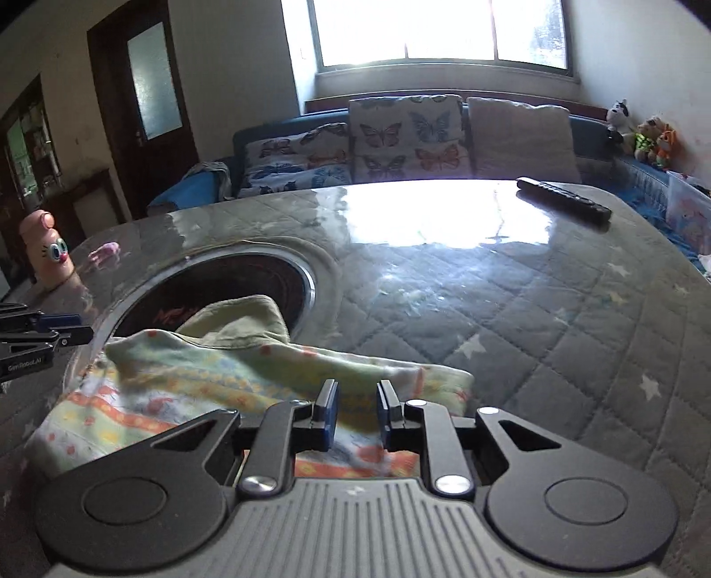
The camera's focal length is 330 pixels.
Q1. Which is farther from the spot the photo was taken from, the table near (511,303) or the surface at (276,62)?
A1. the surface at (276,62)

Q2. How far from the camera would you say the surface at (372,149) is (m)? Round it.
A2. 1.59 m

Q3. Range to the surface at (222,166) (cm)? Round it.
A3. 162 cm

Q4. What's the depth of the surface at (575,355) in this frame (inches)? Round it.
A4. 8 in

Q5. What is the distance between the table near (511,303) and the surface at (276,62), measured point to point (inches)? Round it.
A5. 81 in

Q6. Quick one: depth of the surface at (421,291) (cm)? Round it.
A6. 28 cm

